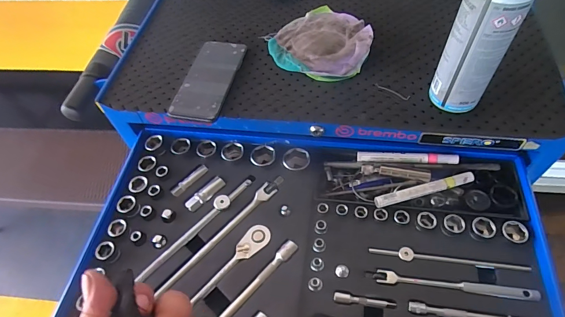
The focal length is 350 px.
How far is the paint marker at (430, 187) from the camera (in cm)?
48.6
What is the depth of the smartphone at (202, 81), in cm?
53.3
